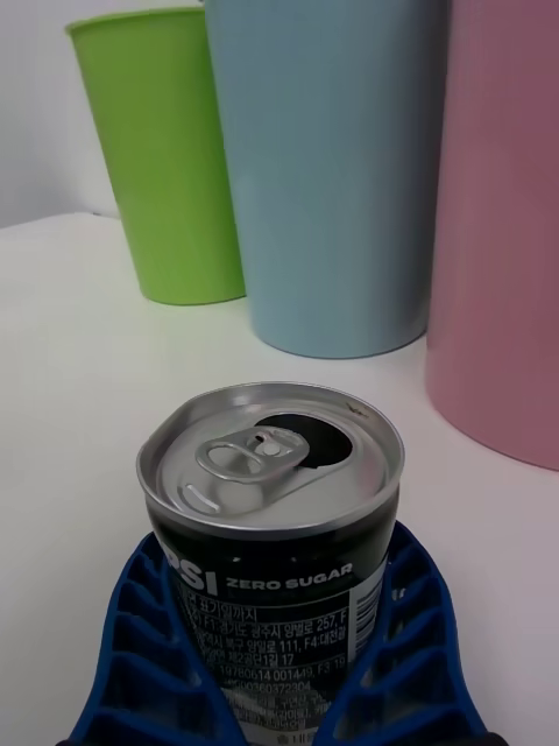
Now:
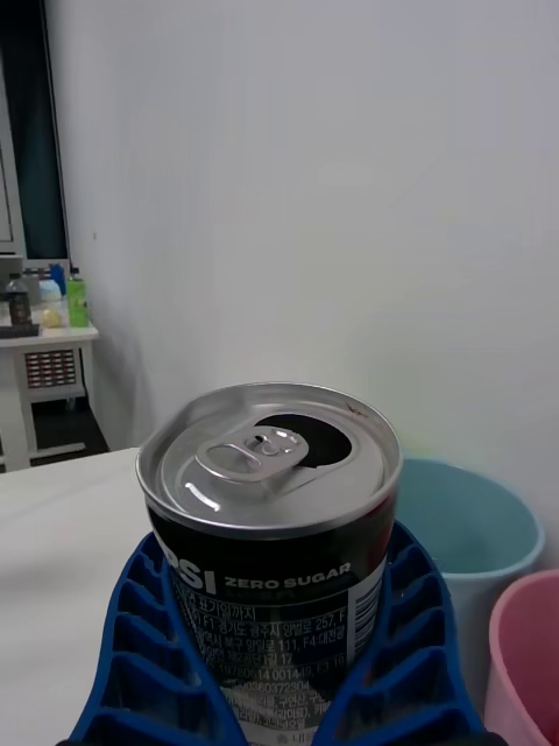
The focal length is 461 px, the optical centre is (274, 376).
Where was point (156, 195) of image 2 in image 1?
out of view
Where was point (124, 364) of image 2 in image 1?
out of view
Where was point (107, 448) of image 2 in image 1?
out of view
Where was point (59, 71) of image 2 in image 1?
out of view
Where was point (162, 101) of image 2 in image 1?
out of view
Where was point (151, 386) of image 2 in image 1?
out of view
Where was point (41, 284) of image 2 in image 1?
out of view
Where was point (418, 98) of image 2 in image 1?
out of view
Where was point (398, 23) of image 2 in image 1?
out of view
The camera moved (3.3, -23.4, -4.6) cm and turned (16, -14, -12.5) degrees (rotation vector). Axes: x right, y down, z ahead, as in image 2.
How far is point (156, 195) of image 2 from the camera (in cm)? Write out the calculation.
Same point in image 1: out of view, so can't triangulate
Estimated depth ≈ 121.5 cm
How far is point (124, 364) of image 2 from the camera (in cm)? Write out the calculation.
Same point in image 1: out of view, so can't triangulate
Estimated depth ≈ 195.7 cm
